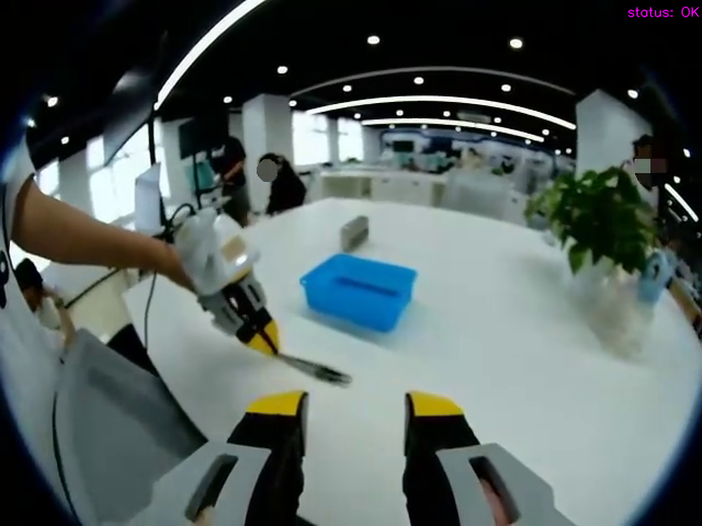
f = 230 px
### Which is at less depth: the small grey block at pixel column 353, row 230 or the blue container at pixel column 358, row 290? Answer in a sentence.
Of the small grey block at pixel column 353, row 230 and the blue container at pixel column 358, row 290, nearest the camera position is the blue container.

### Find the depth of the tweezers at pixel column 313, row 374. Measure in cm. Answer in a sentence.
As far as I can tell, the tweezers at pixel column 313, row 374 are 27.8 cm from the camera.

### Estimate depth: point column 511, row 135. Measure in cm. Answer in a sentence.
Point column 511, row 135 is at a depth of 352.9 cm.

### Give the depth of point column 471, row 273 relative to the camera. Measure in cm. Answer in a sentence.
Point column 471, row 273 appears at a camera distance of 49.6 cm.

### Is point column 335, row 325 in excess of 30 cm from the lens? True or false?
True.

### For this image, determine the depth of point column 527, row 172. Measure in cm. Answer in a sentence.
From where the picture was taken, point column 527, row 172 is about 221.9 cm away.

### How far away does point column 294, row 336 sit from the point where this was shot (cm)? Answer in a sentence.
The depth of point column 294, row 336 is 33.8 cm.

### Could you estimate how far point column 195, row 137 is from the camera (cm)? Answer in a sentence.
Seen from the camera, point column 195, row 137 lies at a depth of 124.6 cm.

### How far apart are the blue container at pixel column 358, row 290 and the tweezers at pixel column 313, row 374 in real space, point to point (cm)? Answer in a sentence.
The distance of the blue container at pixel column 358, row 290 from the tweezers at pixel column 313, row 374 is about 20.3 cm.

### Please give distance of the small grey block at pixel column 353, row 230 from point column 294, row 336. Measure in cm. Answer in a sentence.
The 3D distance between the small grey block at pixel column 353, row 230 and point column 294, row 336 comes to 34.3 cm.

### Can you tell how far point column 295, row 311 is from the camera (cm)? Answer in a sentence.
The image puts point column 295, row 311 at a depth of 39.4 cm.

